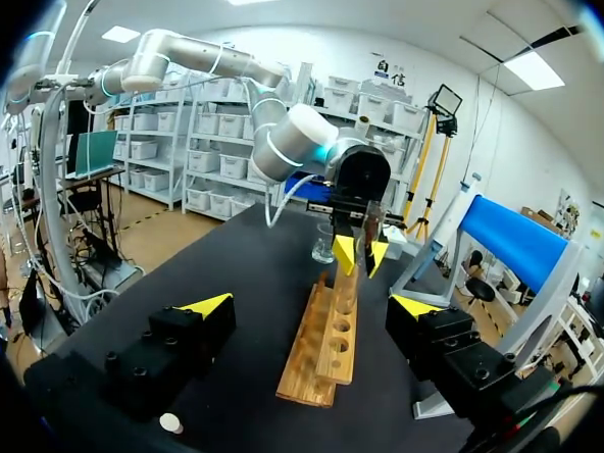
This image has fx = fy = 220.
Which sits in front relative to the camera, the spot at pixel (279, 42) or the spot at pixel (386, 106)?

spot at pixel (386, 106)

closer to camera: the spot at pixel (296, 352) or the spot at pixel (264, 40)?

spot at pixel (296, 352)

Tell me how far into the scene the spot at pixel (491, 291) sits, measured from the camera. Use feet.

4.0

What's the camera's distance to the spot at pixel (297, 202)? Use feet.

7.5

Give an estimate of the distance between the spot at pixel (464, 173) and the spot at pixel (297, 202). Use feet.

6.7

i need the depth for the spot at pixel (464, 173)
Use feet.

6.5

